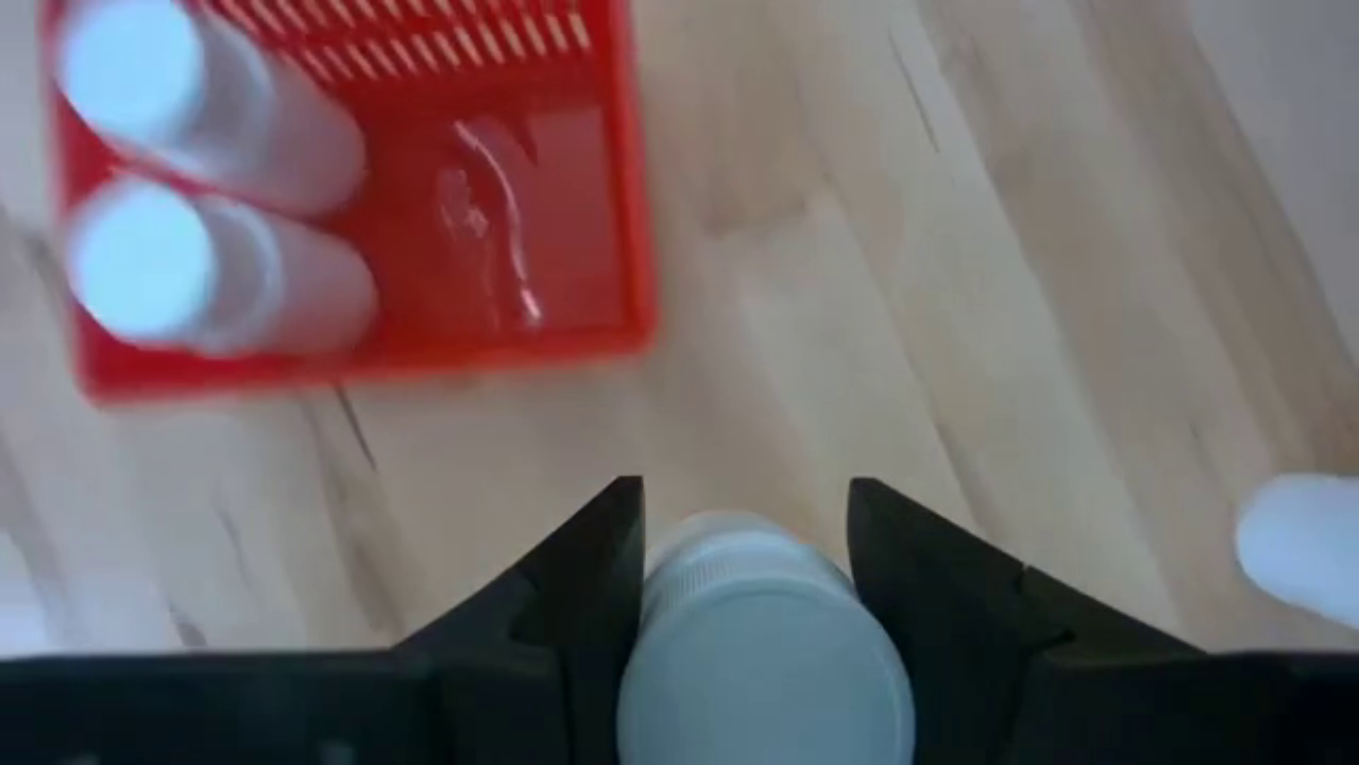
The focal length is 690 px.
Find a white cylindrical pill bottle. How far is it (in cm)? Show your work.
Location: (767, 636)
Edge pixels: (638, 639), (888, 639)
Size in pixels = 888 - 638 = 250 px
True size ≈ 2.8 cm
Distance from the camera = focal length × true size / size in pixels = 690 × 2.8 / 250 = 7.7 cm
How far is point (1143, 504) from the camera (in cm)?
23.8
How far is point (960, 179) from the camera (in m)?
0.244
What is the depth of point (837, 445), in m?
0.244
